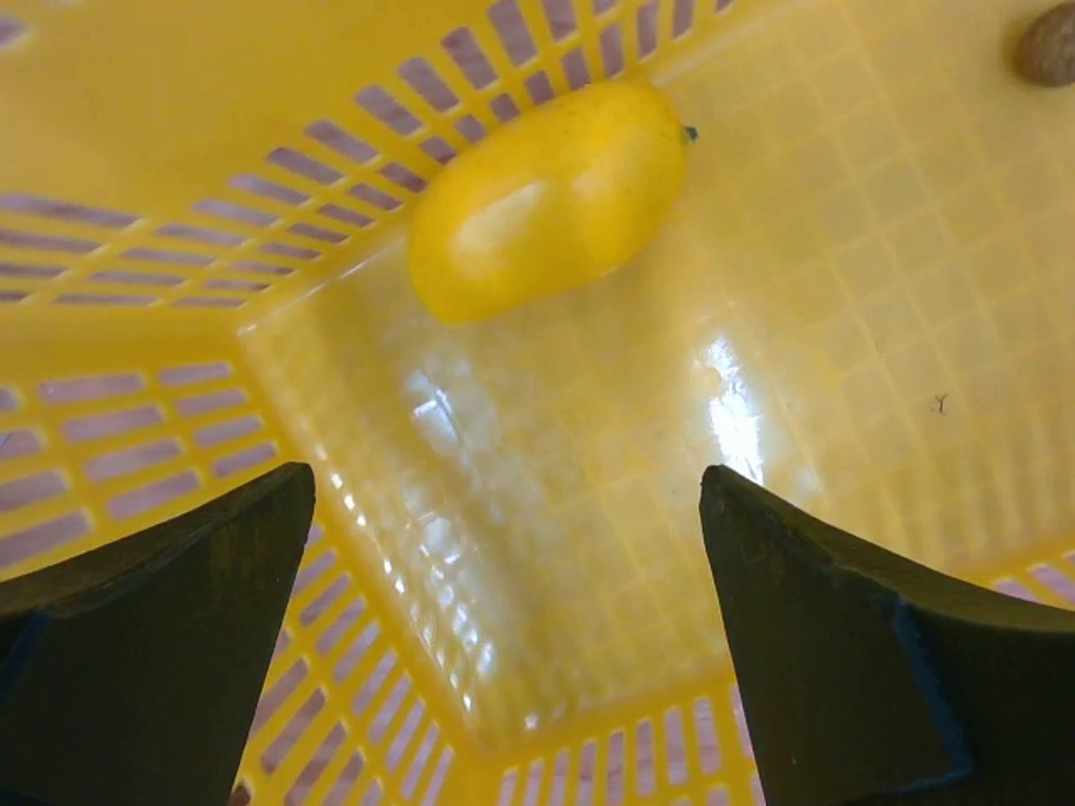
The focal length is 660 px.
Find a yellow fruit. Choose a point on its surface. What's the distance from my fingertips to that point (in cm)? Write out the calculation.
Where the fingertips would meet: at (504, 484), depth: about 14.9 cm
Yellow fruit: at (546, 198), depth: about 23.1 cm
Forward = object depth - fingertip depth = 23.1 - 14.9 = 8.2 cm
Right of the fingertips: about 1.1 cm
Down from the fingertips: about -9.0 cm
Distance = sqrt(forward^2 + right^2 + down^2) = sqrt(8.2^2 + 1.1^2 + (-9.0)^2) = 12.2 cm
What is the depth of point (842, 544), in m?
0.10
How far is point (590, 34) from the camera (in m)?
0.22
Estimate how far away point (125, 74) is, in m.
0.14
